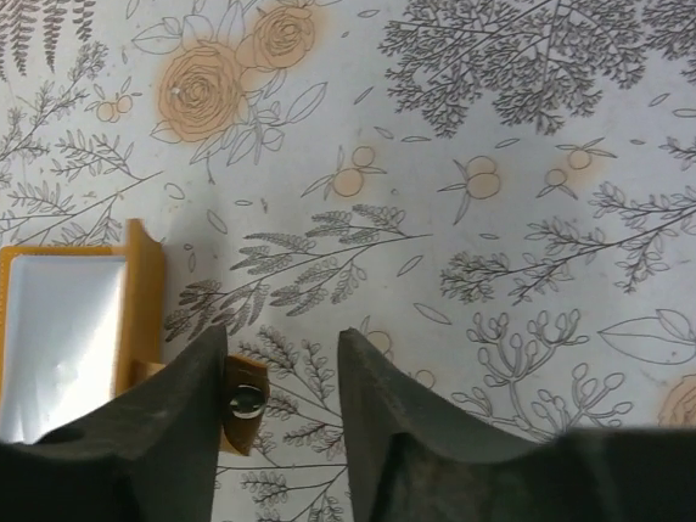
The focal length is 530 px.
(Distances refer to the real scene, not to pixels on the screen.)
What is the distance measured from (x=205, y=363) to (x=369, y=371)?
35 millimetres

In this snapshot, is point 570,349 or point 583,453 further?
point 570,349

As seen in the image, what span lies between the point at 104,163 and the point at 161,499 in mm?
194

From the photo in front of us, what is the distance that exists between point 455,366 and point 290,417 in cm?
6.3

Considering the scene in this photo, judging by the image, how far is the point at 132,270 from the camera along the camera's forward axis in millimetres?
193

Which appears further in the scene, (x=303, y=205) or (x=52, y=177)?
(x=52, y=177)

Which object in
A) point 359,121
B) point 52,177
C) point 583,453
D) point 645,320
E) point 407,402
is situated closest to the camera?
point 583,453

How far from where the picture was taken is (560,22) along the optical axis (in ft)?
0.613

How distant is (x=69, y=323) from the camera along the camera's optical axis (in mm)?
202

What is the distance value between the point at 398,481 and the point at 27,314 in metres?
0.199

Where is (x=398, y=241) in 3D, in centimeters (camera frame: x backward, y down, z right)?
(-19.2, -0.7, 1.7)

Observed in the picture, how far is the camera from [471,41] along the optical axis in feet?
0.633

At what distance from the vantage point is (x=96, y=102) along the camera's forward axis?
229 millimetres

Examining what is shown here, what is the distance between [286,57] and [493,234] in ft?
0.345

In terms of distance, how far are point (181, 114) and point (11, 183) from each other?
0.097 metres

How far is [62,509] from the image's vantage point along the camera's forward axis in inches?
1.78

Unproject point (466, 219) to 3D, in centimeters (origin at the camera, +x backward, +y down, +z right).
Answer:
(-18.7, -1.4, 4.0)

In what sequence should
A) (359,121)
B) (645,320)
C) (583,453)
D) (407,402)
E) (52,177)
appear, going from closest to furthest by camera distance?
1. (583,453)
2. (407,402)
3. (645,320)
4. (359,121)
5. (52,177)

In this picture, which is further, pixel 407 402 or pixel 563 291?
pixel 563 291

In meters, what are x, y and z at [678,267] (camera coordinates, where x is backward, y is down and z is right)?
(-0.172, 0.002, 0.100)

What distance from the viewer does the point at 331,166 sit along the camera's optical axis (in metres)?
0.201

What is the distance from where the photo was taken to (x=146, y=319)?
0.658 feet

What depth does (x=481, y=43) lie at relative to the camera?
0.631 feet
